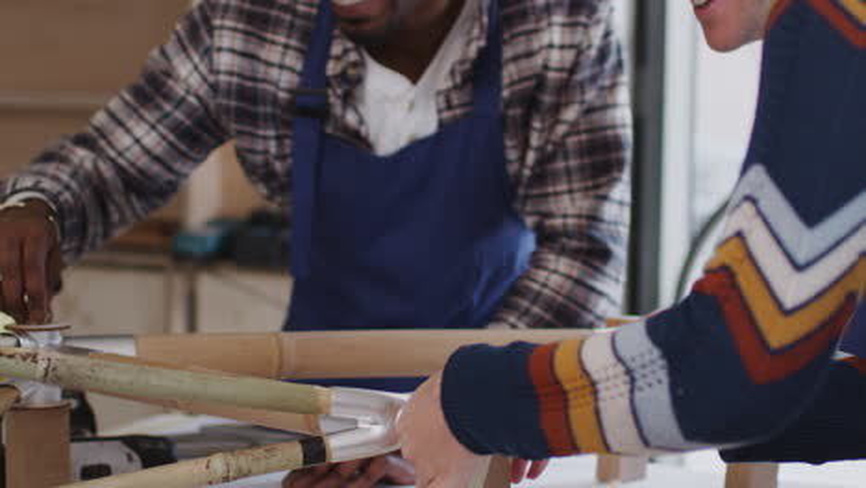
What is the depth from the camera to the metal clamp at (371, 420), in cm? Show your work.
Edge pixels: (329, 398), (407, 398)
True size parallel to the image plane ~ 7.2 cm
Apparent size = 407 - 329 = 78 px
Focal length ~ 2080 px
Distance from the camera = focal length * true size / apparent size = 2080 * 7.2 / 78 = 192.0 cm
